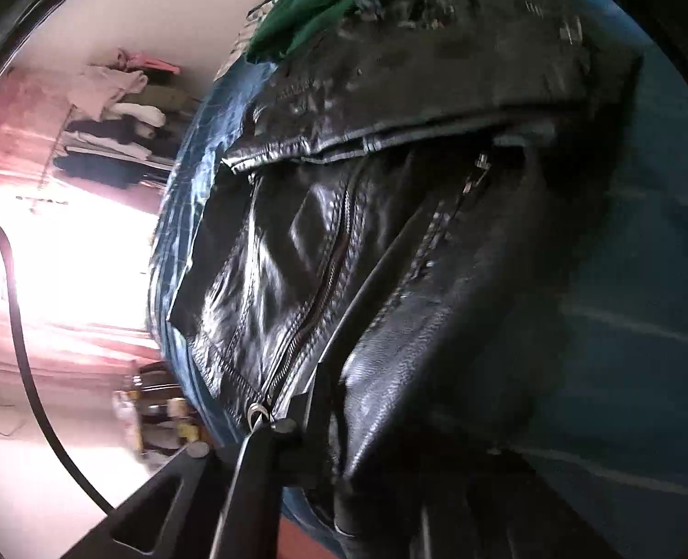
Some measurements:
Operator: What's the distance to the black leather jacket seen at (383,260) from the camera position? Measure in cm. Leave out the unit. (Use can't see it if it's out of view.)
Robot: 15.0
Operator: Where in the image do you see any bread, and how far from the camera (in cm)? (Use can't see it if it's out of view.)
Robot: can't see it
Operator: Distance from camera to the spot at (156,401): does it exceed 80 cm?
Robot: Yes.
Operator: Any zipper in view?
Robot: Yes.
